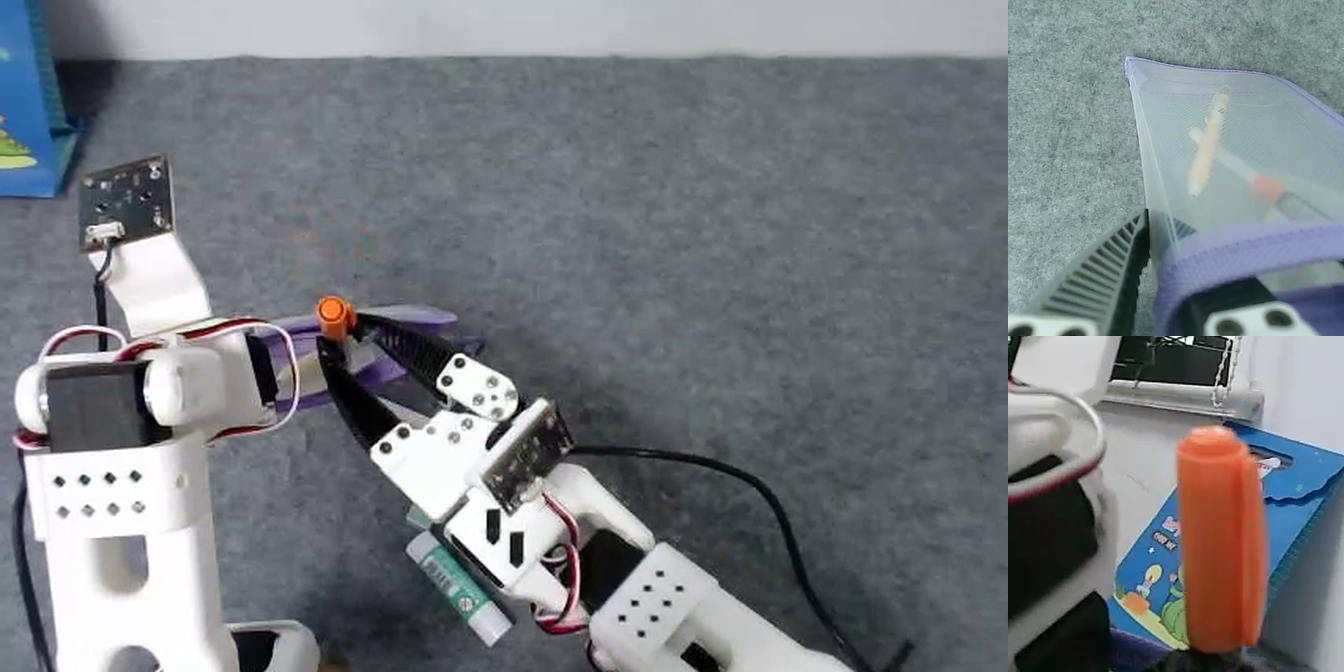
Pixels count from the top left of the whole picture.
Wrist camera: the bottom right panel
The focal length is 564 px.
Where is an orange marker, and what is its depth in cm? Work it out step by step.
Position in the image: (1219, 538)
Edge pixels: (1217, 427), (1231, 651)
Apparent size = √((1231 − 1217)² + (651 − 427)²) = 224 px
Real size ≈ 4.6 cm
Distance = focal length × real size ÷ apparent size = 564 × 4.6 ÷ 224 = 11.6 cm
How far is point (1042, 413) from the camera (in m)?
0.116
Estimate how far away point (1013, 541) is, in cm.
10.5
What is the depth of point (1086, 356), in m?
0.133
